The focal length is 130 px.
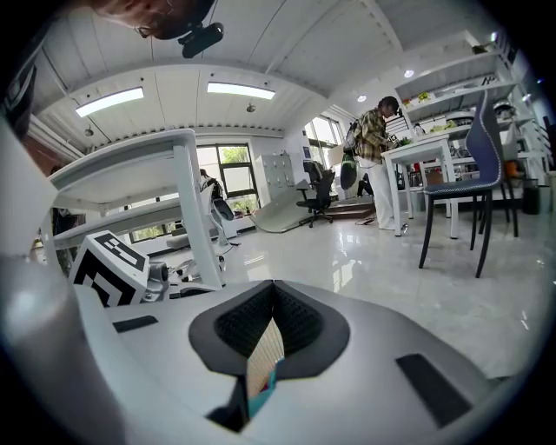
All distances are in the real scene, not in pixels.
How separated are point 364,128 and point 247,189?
3.214 meters

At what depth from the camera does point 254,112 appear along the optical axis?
9.034ft

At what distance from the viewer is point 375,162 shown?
3.552ft

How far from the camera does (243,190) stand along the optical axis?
3697 millimetres

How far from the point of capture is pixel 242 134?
3298mm

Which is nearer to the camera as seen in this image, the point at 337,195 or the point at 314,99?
the point at 314,99

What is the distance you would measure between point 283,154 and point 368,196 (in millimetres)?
2502

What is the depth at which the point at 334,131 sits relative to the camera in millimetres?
6098

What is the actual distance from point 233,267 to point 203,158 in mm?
3220

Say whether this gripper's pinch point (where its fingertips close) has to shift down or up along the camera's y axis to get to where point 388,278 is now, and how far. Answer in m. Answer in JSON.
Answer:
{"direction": "down", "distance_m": 0.273}

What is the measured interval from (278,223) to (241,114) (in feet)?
9.204

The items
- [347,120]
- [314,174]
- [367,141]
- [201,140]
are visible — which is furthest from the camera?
[347,120]

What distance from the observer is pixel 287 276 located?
2.808ft

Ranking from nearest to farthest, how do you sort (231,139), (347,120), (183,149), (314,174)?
(183,149), (231,139), (314,174), (347,120)

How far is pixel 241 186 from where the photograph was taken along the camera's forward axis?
3.689 metres

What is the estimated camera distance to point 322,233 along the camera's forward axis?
1.730 m

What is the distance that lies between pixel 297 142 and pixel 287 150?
0.665 meters

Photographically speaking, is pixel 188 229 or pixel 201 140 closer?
pixel 188 229

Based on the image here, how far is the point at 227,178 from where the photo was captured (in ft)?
11.388

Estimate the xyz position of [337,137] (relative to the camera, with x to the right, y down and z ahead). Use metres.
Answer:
(3.452, -4.364, 6.224)

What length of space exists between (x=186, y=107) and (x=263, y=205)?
118.39 inches

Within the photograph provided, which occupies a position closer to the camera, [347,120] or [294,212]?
[294,212]

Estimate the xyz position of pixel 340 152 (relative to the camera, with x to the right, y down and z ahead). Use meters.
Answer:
(2.297, -2.268, 4.094)

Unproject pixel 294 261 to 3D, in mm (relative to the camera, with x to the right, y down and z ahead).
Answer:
(164, 380, 1087)

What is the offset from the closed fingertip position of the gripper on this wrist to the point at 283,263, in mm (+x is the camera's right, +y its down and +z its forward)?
(82, 350, 983)

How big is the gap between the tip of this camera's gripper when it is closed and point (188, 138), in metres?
0.490

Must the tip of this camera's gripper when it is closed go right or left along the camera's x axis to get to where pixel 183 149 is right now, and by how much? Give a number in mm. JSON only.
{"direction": "left", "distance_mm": 290}
